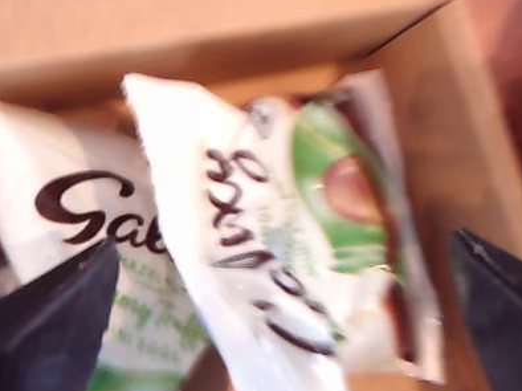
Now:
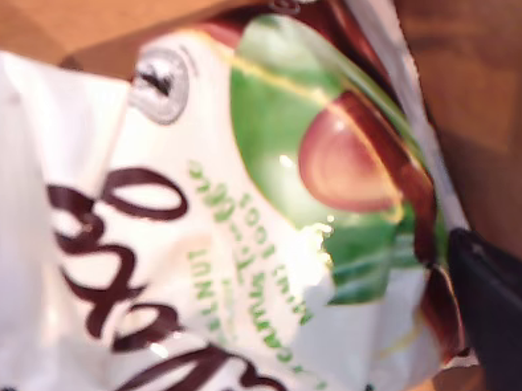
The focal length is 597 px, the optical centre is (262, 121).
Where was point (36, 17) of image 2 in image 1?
hidden
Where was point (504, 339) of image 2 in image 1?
on the gripper
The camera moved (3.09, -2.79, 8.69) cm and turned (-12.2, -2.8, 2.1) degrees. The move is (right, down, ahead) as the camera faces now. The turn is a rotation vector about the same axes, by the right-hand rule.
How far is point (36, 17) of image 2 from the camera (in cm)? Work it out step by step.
In image 1: hidden, so can't triangulate
Depth ≈ 14.8 cm
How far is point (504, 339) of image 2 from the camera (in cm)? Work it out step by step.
In image 1: it moves with the camera, so can't triangulate
Depth ≈ 10.7 cm
